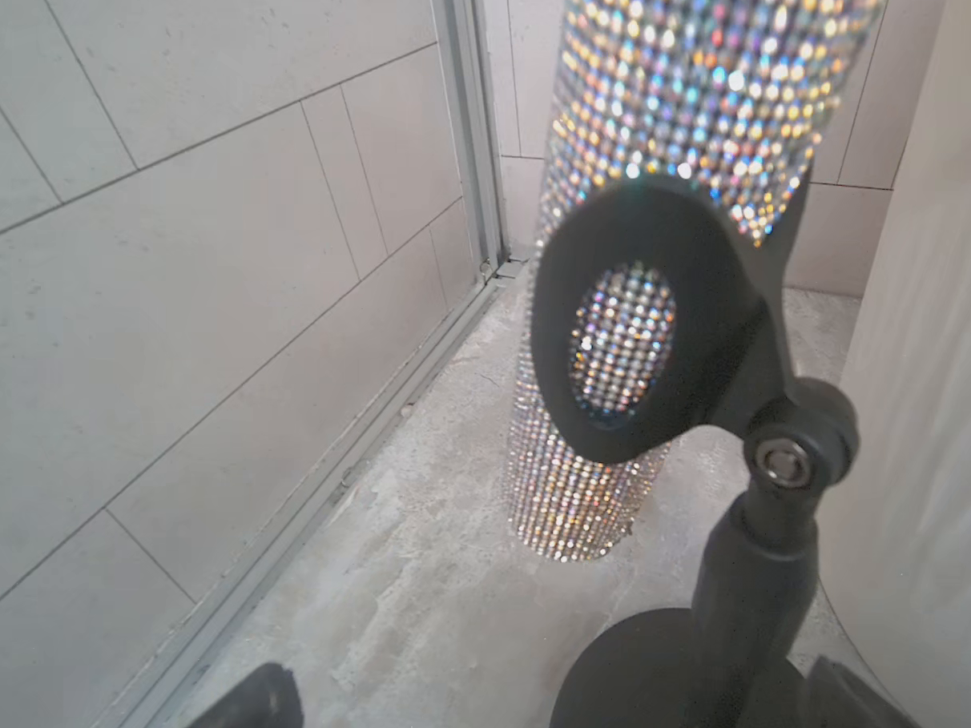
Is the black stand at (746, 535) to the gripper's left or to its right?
Right
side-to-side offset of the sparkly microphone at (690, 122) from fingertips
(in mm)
Right 19 mm
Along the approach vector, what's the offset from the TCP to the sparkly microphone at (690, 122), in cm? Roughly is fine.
About 2 cm
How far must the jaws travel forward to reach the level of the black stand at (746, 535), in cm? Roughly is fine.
About 2 cm
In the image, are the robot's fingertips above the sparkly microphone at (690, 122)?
No
